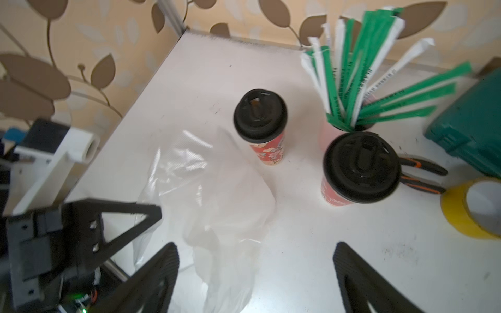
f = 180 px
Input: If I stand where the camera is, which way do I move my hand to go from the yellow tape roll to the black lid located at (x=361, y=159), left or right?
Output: left
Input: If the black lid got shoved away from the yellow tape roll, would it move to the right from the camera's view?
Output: no
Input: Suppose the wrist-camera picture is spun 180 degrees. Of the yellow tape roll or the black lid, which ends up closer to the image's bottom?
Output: the black lid
